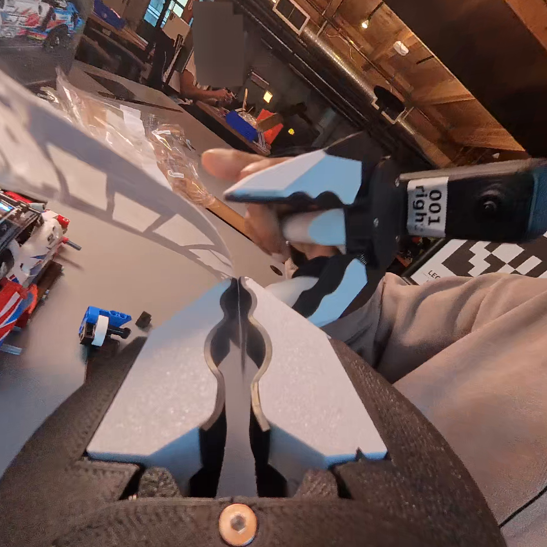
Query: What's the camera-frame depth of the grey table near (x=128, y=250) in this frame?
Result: Approx. 39.5 centimeters.
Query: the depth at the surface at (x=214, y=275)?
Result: Approx. 50.1 centimeters.
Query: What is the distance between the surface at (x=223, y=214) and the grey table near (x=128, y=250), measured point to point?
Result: Approx. 37.0 centimeters.
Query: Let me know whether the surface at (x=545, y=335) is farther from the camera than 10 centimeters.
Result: Yes.
